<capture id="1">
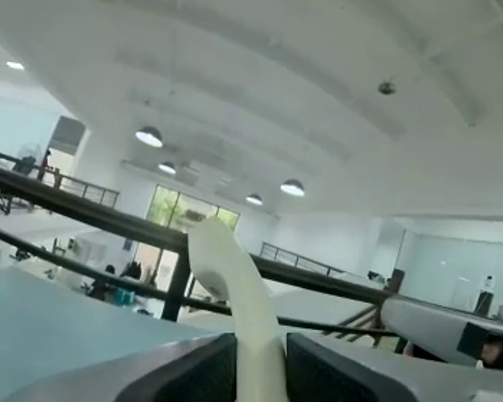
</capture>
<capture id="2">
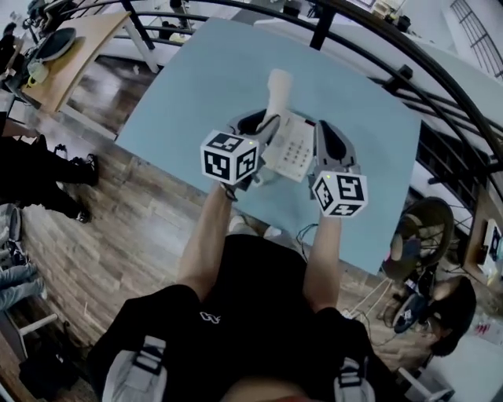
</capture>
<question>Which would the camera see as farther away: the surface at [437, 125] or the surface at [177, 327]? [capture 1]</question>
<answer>the surface at [437, 125]</answer>
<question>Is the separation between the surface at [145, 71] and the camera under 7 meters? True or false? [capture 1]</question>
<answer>true</answer>
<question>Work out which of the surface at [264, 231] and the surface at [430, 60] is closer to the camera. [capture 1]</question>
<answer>the surface at [430, 60]</answer>
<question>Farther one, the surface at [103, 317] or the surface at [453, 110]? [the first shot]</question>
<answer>the surface at [453, 110]</answer>
